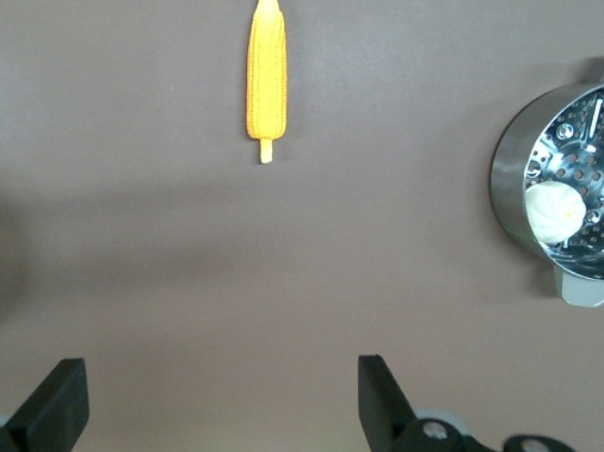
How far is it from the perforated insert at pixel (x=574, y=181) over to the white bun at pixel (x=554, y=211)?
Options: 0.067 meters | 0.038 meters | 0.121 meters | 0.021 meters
0.067 meters
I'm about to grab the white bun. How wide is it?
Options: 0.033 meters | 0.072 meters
0.072 meters
